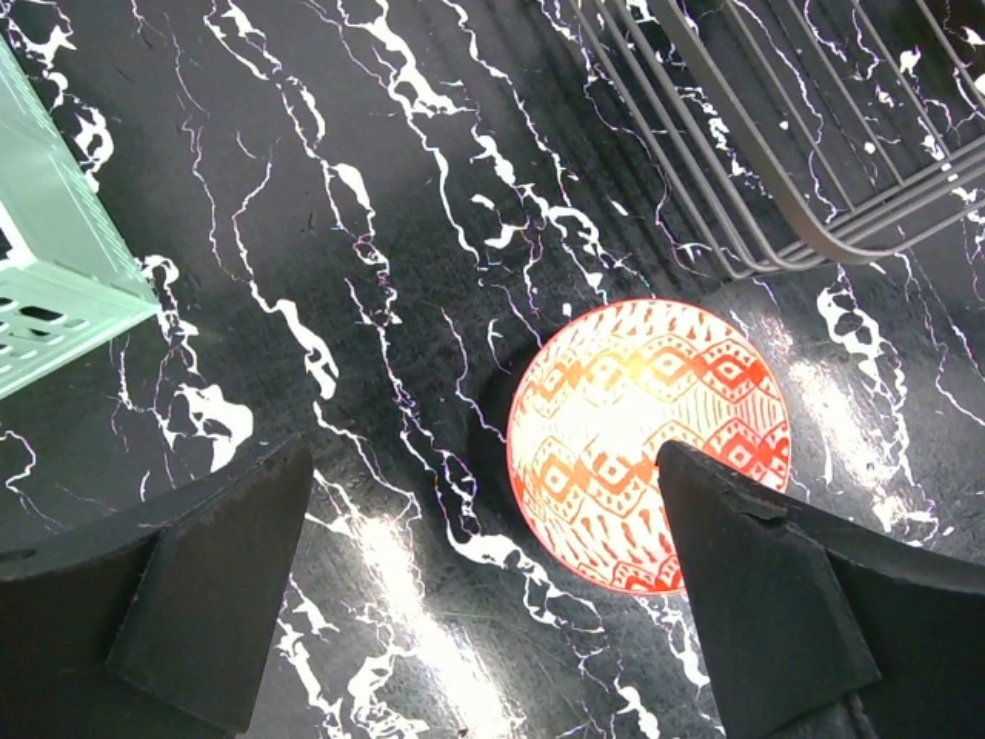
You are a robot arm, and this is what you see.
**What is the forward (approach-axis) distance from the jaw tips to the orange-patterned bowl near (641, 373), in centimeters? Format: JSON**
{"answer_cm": 9.2}

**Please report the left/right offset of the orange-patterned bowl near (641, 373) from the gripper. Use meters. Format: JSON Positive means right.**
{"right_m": 0.066}

